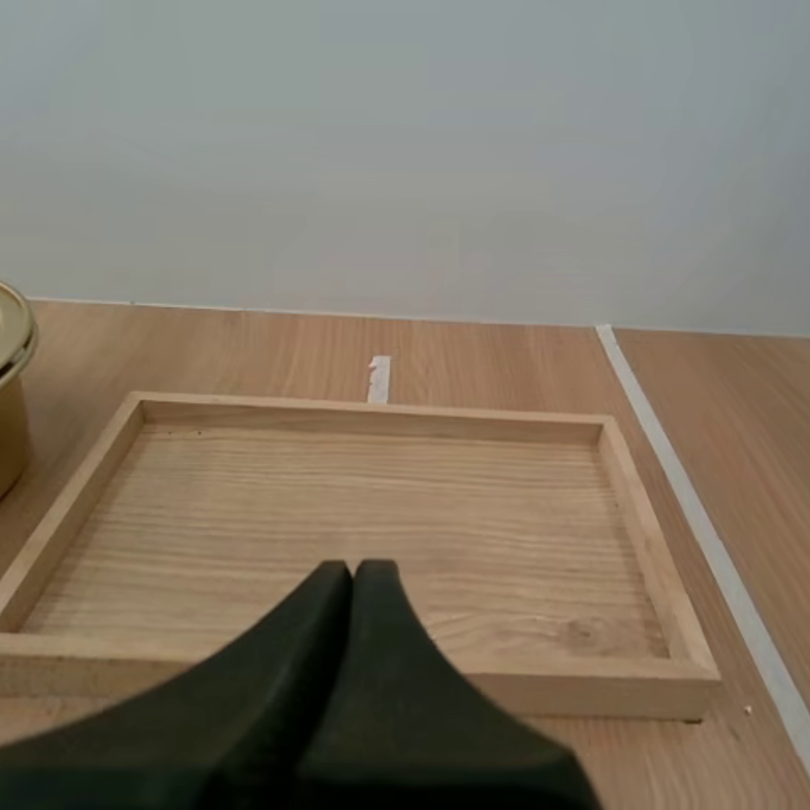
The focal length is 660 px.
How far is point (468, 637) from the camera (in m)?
0.25
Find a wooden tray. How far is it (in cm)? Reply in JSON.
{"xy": [203, 505], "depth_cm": 30.0}
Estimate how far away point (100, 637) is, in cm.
23.9
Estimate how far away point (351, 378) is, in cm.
41.2
